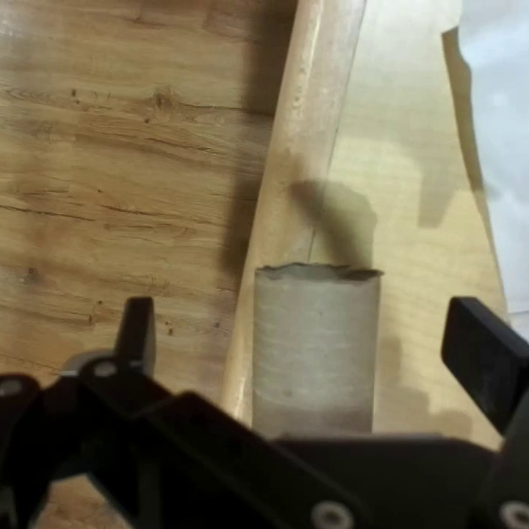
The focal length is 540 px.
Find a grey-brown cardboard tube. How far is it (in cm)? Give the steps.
Location: (316, 346)
Opposite edges: (253, 348), (375, 354)
Span in the image = √((375 − 253)² + (354 − 348)²) = 122 px
Actual span ≈ 4.0 cm
Depth = focal length × actual span / span in the image = 540 × 4.0 / 122 = 17.7 cm
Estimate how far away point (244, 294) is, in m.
0.22
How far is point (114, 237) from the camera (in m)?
1.05
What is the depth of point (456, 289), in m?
0.20
